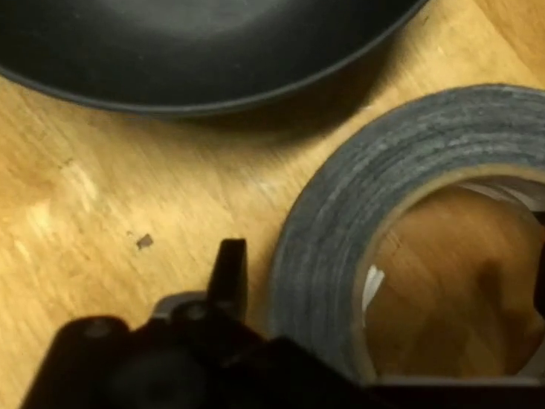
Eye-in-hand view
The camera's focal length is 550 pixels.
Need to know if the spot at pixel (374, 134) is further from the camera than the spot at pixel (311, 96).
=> No
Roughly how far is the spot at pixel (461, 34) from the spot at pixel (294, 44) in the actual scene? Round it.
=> 3 inches
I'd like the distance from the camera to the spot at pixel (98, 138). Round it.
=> 8 inches
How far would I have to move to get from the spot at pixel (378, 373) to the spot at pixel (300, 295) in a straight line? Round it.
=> 3 inches
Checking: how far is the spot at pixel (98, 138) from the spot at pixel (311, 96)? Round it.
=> 3 inches
